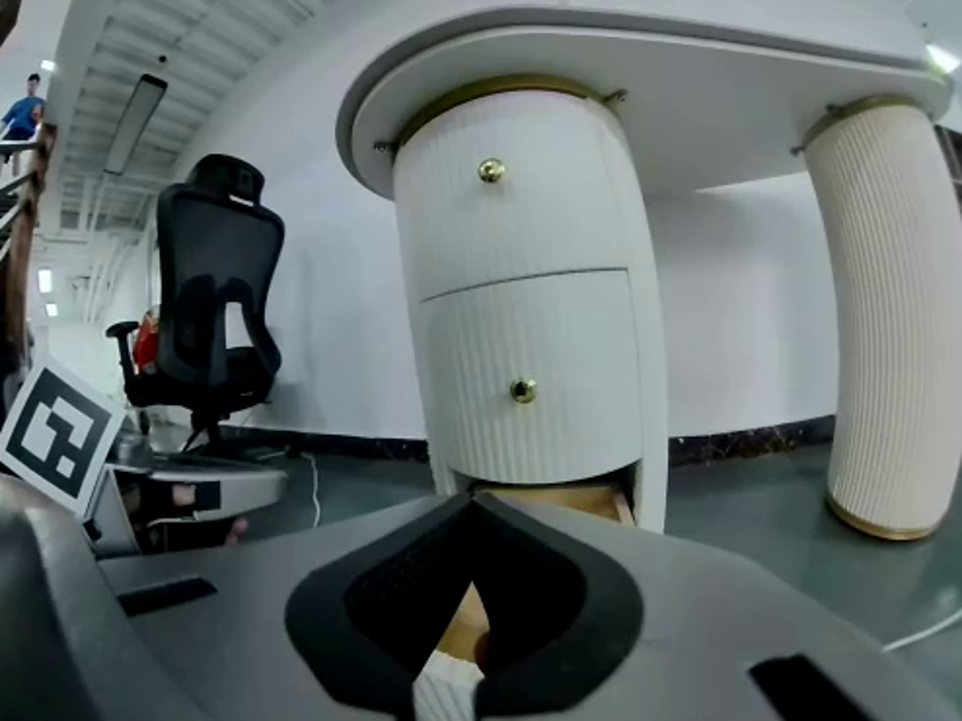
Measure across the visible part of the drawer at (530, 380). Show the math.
Actual size ≈ 21.1 cm
Opposite edges: (518, 282), (543, 483)
Apparent size = √((543 - 518)² + (483 - 282)²) = 203 px
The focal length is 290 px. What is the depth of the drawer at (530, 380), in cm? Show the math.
Depth = focal length × actual size / apparent size = 290 × 21.1 / 203 = 30.1 cm
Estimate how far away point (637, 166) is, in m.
0.503
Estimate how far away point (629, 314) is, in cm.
29.8
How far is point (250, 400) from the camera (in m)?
0.864
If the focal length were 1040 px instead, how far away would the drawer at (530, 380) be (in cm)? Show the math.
Depth = focal length × actual size / apparent size = 1040 × 21.1 / 203 = 108.1 cm
